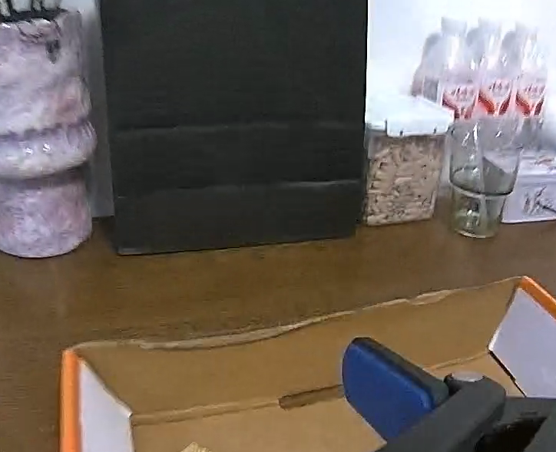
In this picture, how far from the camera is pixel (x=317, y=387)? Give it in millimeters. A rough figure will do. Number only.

393

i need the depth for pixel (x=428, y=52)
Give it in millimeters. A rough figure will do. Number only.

670

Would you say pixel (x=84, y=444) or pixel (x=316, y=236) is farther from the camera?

pixel (x=316, y=236)

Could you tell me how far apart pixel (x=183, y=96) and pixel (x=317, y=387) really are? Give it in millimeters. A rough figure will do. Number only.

290

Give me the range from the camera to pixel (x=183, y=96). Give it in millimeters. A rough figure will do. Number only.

520

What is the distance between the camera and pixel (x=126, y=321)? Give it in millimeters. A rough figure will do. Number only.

465

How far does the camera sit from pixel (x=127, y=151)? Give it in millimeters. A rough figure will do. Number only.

524

